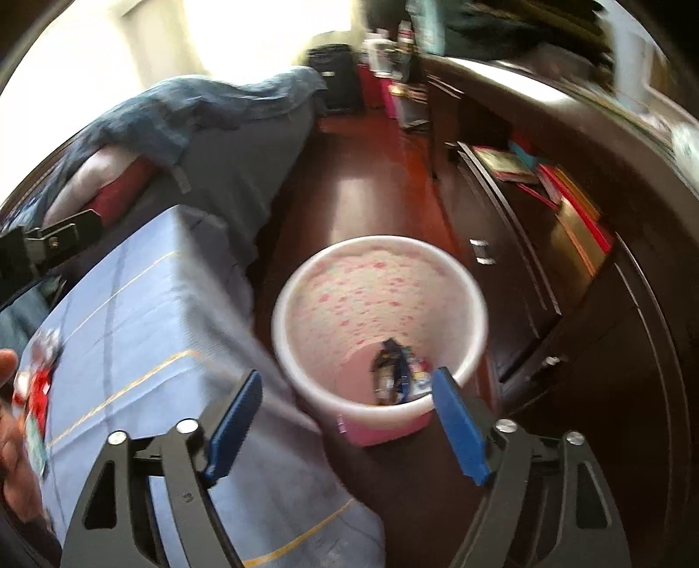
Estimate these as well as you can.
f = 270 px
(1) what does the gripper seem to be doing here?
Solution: it looks like it's dropping trash into a bin or reaching in to pick some up.
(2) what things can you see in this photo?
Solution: a round bin with trash in it, a blue tablecloth, a sofa, dark wooden cabinets, a wood floor, gripper fingers and part of a hand
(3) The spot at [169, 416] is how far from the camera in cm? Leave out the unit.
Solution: 14.8
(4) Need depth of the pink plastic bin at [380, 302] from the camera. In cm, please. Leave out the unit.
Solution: 42.7
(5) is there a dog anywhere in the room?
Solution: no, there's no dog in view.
